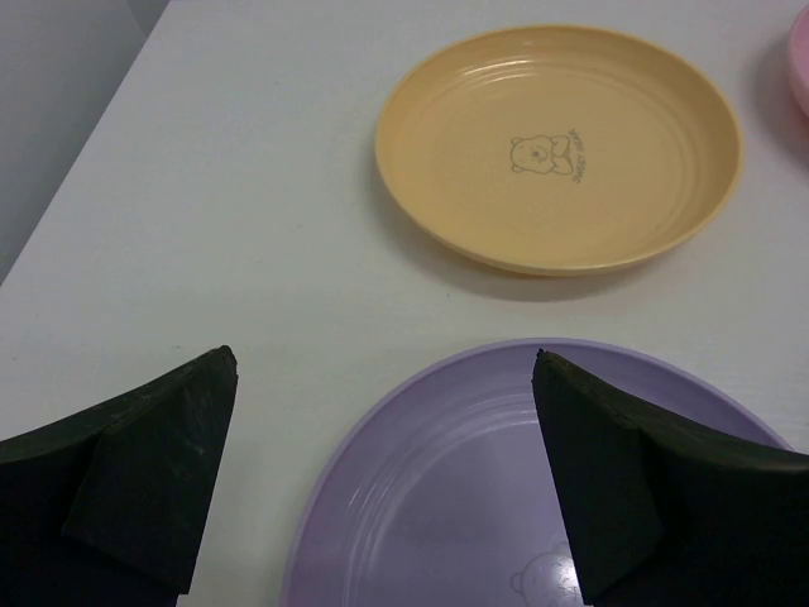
fingertip-to-tan plate at pixel (549, 148) lateral offset: 3.6 in right
the tan plate at pixel (549, 148) along-axis offset from the fingertips: 7.1 in
left or right from the jaws to the purple plate at pixel (434, 508): right
